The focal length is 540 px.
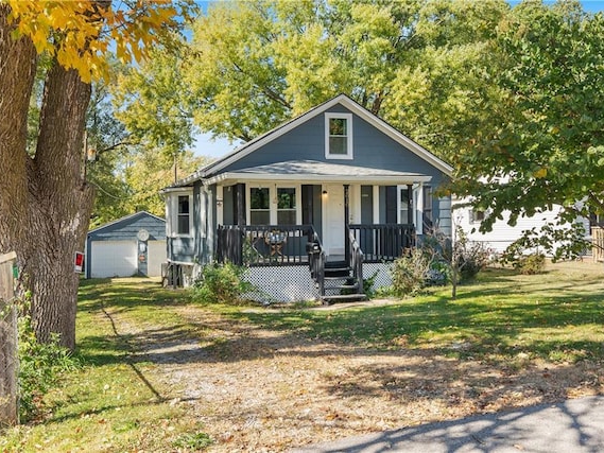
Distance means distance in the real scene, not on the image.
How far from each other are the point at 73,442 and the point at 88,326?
648 centimetres

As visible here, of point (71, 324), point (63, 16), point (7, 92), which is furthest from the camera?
point (71, 324)

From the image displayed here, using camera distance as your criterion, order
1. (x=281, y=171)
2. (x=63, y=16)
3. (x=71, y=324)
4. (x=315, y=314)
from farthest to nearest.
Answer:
(x=281, y=171), (x=315, y=314), (x=71, y=324), (x=63, y=16)

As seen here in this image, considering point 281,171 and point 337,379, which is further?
point 281,171

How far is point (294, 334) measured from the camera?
899cm

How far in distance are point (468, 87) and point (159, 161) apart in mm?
25798

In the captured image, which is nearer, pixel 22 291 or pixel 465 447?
pixel 465 447

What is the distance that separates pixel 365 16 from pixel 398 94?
4.03m

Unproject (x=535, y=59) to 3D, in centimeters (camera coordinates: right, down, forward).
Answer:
(294, -209, 674)

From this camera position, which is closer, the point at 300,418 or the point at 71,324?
the point at 300,418

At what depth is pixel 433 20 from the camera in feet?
86.3

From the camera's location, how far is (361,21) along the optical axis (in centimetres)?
2425

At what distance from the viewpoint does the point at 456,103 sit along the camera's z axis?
22606mm

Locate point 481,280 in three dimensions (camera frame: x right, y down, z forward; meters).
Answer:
(5.35, 1.61, 16.01)

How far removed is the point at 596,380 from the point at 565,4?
3724 centimetres

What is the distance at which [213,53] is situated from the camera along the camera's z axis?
24.5 m

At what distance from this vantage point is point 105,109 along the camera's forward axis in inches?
965

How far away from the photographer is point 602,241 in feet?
64.8

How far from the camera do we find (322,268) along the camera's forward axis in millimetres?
13284

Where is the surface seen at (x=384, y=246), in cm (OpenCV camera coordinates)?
(230, 56, 1497)

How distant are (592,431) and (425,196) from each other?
44.6ft

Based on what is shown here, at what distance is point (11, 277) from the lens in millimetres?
4882

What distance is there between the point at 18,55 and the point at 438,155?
56.4 ft
